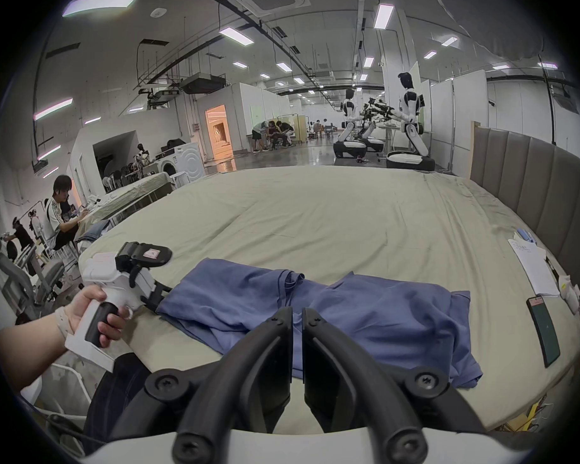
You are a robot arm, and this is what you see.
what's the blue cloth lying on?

It's lying on the pale, cream-coloured sheet covering the bed.

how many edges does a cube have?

12

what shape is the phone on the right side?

flat rectangle with rounded corners

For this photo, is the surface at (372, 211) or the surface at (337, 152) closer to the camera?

the surface at (372, 211)

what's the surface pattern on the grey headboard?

padded vertical panels with seams between

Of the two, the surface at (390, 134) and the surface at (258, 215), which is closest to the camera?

the surface at (258, 215)

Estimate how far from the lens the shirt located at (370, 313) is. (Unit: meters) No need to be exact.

~0.2 meters

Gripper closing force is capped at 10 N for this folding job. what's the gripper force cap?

10 N

